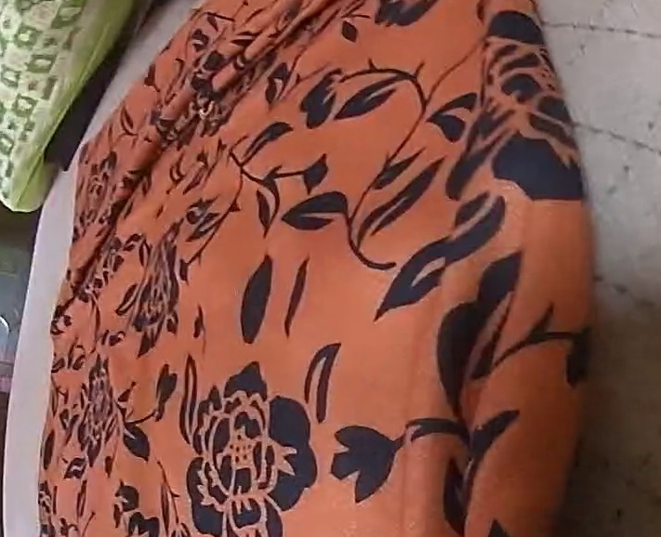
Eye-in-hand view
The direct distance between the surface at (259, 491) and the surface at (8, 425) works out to 85 centimetres.
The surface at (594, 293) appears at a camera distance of 11 centimetres.
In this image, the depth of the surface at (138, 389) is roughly 29 centimetres.
